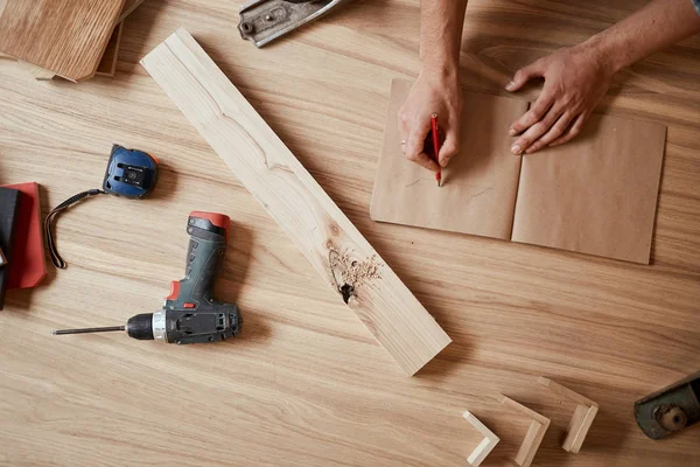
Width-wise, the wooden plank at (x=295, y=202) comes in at three inches.
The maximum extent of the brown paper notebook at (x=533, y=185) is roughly sixteen inches.
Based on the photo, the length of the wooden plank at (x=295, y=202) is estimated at twenty-three inches.
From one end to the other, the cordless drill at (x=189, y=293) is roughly eight inches.
